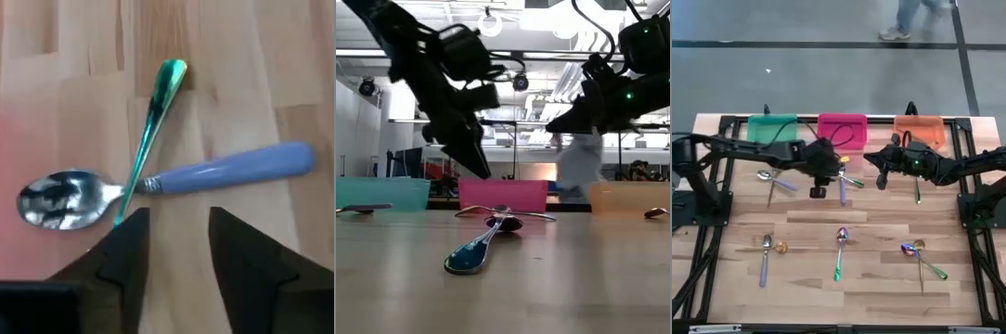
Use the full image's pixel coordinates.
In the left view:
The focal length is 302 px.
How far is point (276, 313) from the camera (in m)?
0.060
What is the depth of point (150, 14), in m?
0.203
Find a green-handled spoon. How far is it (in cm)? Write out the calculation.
Position in the image: (152, 121)
Edge pixels: (126, 208), (176, 60)
Apparent size = √((176 - 126)² + (208 - 60)²) = 156 px
Physical size ≈ 9.5 cm
Depth = focal length · physical size / apparent size = 302 · 9.5 / 156 = 18.4 cm
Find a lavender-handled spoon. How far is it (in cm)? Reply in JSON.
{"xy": [219, 172], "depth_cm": 16.4}
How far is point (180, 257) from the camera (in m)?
0.164
